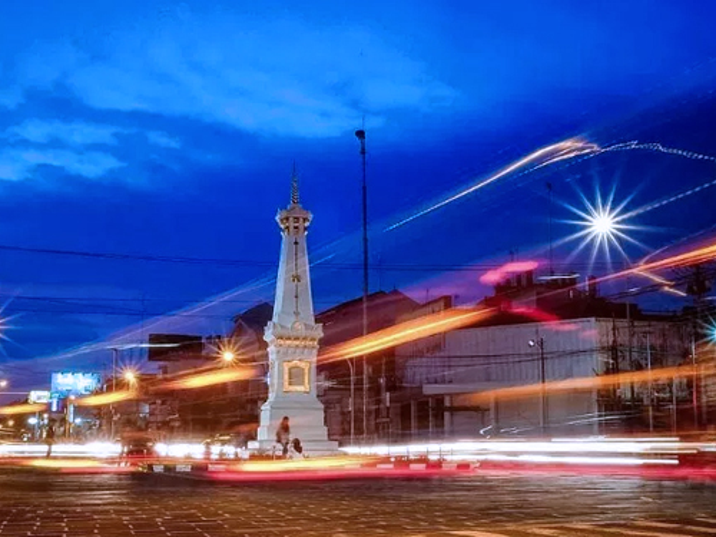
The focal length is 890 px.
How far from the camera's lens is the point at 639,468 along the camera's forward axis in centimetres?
2700

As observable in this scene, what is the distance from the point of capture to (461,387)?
50144mm

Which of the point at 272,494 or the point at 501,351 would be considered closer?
the point at 272,494

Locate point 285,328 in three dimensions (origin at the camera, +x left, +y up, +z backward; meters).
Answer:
(2.74, -2.29, -33.74)

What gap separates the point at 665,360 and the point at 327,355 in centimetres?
2129

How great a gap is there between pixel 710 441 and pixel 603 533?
21.1 m

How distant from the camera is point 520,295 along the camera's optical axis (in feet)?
184

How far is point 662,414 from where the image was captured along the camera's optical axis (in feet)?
147

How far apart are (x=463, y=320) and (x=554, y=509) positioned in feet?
135

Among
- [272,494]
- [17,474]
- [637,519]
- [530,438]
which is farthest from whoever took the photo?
[530,438]

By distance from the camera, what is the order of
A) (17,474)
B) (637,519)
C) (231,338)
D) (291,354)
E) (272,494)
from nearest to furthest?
(637,519)
(272,494)
(17,474)
(291,354)
(231,338)

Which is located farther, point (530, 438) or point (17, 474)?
point (530, 438)

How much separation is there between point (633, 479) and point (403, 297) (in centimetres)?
4270

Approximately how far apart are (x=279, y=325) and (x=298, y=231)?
3870 millimetres

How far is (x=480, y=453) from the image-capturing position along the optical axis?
35.8 meters

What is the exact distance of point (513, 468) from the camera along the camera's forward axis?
28609 mm

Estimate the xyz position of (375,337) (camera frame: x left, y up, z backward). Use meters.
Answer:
(-1.11, -4.26, -55.07)

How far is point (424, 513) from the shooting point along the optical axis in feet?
42.9

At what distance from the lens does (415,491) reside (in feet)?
58.6

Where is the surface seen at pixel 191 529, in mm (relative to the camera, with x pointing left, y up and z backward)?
(2060, -3220, -10978)

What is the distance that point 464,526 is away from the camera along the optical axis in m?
11.2

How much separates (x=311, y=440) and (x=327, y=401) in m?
25.3

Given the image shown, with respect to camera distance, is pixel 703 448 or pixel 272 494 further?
pixel 703 448
